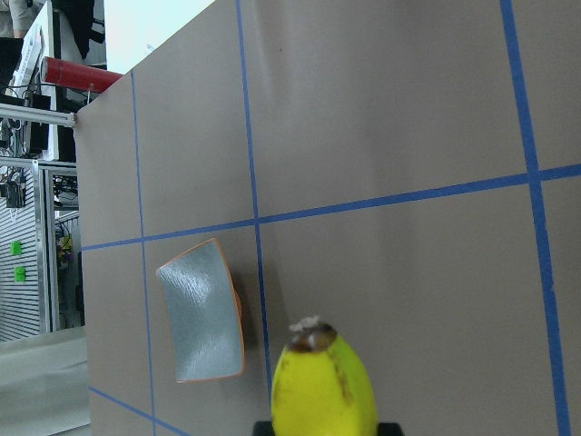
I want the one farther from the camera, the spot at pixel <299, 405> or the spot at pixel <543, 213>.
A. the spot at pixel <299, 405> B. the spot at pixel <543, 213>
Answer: B.
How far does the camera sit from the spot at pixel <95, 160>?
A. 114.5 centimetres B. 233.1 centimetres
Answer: A.
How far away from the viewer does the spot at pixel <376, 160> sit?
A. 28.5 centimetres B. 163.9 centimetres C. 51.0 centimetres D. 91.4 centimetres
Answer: C.
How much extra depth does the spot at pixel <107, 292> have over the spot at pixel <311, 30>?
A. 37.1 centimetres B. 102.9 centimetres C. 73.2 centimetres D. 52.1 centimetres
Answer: D.
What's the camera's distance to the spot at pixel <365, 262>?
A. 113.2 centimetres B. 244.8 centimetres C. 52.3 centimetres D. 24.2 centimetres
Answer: C.
